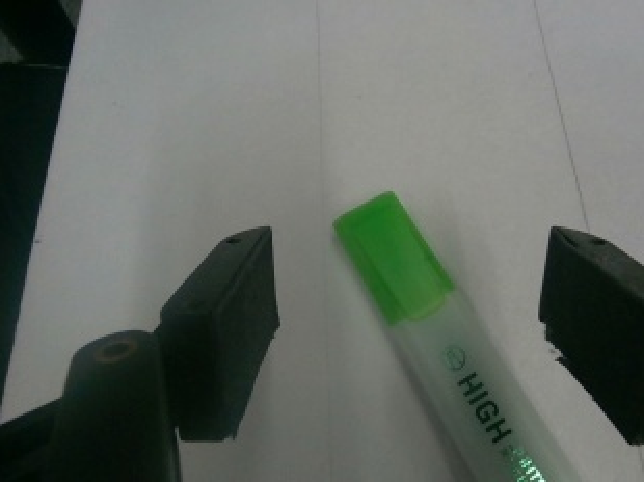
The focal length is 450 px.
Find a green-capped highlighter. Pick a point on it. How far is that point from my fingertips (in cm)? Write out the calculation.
Where the fingertips would meet: pixel (404, 258), depth ≈ 11.2 cm
Green-capped highlighter: pixel (503, 437), depth ≈ 12.3 cm
Forward = object depth - fingertip depth = 12.3 - 11.2 = 1.1 cm
Right of the fingertips ≈ 2.8 cm
Down from the fingertips ≈ 4.9 cm
Straight-line distance = sqrt(forward^2 + right^2 + down^2) = sqrt(1.1^2 + 2.8^2 + 4.9^2) = 5.7 cm
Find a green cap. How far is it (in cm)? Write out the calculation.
Position in the image: (408, 281)
Edge pixels: (363, 205), (427, 315)
Size in pixels = sqrt((427 - 363)^2 + (315 - 205)^2) = 127 px
Real size ≈ 4.0 cm
Distance = focal length * real size / size in pixels = 450 * 4.0 / 127 = 14.2 cm
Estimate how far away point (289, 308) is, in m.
0.152
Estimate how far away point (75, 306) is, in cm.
15.6
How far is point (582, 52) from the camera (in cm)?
18.0
